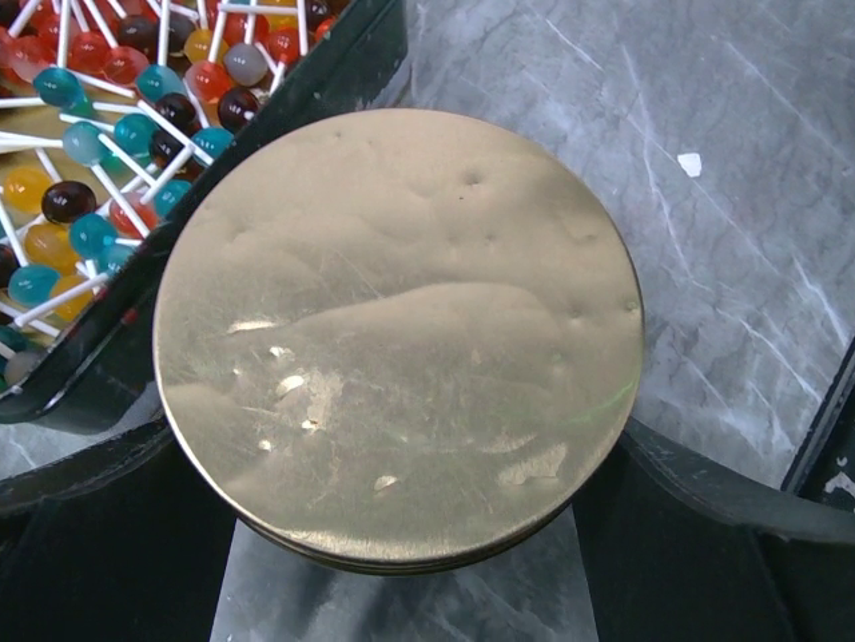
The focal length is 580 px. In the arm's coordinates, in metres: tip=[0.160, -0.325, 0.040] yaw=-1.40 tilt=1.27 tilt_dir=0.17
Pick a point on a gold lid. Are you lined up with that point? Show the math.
Gold lid: at (400, 313)
Going straight down, the gripper lands at: (411, 392)
Gap right in the picture: about -0.001 m
Gap up in the picture: about -0.003 m
Picture right, in the arm's axes = (cos(yaw), sin(yaw)) = (cos(-1.40), sin(-1.40)) = (0.170, -0.985)
Picture up, in the arm's axes = (-sin(yaw), cos(yaw)) = (0.985, 0.170)
Move = gap right * picture right + gap up * picture up = -0.001 * (0.170, -0.985) + (-0.003) * (0.985, 0.170) = (-0.003, 0.000) m
Target = tip + move = (0.160, -0.325) + (-0.003, 0.000) = (0.157, -0.325) m
Distance to move = sqrt((-0.003)^2 + 0.000^2) = 0.003 m
Lined up (within 0.02 m)? 0.003 < 0.02, so yes
